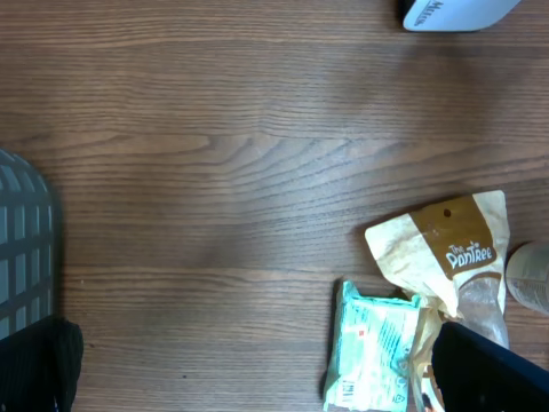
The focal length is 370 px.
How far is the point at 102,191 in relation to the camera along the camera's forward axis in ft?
1.095

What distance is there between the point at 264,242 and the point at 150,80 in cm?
18.3

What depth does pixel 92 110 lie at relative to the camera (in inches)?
13.04

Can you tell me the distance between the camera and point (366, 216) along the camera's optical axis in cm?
35.7

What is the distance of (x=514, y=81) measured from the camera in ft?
1.203

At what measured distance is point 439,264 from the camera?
0.307 m

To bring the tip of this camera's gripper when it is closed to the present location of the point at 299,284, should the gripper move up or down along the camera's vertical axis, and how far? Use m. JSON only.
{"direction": "down", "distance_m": 0.040}

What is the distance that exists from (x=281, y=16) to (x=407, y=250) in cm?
23.9

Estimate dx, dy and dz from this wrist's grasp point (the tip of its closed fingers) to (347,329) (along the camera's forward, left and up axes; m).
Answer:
(0.237, -0.070, -0.075)

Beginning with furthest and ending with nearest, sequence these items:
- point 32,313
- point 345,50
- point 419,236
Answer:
point 345,50 > point 419,236 > point 32,313

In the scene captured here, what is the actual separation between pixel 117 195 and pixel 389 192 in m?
0.255

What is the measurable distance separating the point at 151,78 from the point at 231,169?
4.40 inches

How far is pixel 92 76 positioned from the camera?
331 mm

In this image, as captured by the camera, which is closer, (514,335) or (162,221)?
(162,221)

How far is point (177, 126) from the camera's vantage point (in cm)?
33.9

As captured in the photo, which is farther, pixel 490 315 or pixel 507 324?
pixel 507 324

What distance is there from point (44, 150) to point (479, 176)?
16.16 inches

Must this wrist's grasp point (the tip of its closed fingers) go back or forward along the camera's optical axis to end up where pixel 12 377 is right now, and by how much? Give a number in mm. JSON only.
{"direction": "back", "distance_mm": 25}

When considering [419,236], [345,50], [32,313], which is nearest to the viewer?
[32,313]

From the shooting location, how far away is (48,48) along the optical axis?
0.327 meters

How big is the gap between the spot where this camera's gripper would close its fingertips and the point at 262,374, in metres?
0.286

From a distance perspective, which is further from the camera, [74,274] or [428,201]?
[428,201]

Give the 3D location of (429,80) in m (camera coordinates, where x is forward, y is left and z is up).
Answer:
(0.359, -0.146, 0.119)

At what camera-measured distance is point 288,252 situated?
0.351 metres

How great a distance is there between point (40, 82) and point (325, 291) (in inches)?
12.88

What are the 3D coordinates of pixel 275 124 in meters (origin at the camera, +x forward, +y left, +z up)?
(0.347, 0.000, 0.076)

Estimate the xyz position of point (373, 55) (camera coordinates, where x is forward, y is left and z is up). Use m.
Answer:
(0.354, -0.092, 0.141)
